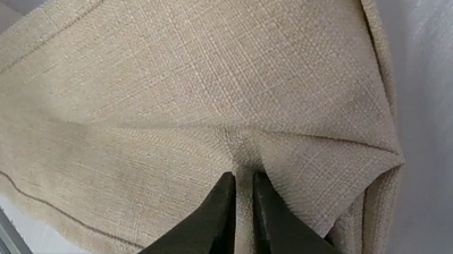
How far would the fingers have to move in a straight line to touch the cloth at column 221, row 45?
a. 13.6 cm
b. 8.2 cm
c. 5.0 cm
c.
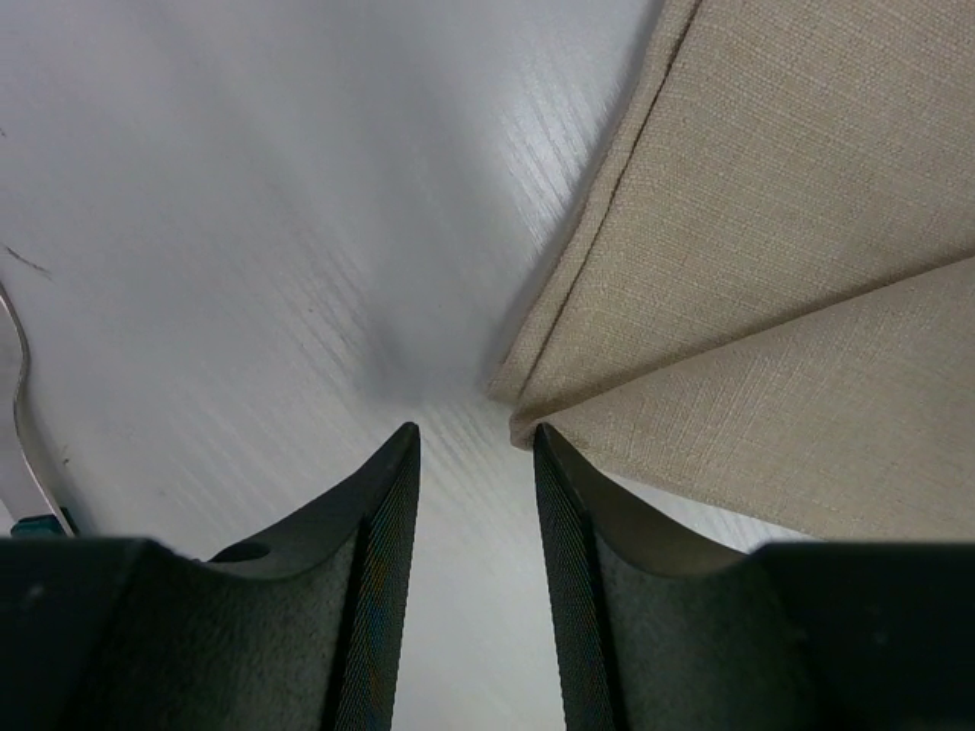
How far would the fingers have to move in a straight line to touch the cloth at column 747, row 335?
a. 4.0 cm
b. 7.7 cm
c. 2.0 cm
b.
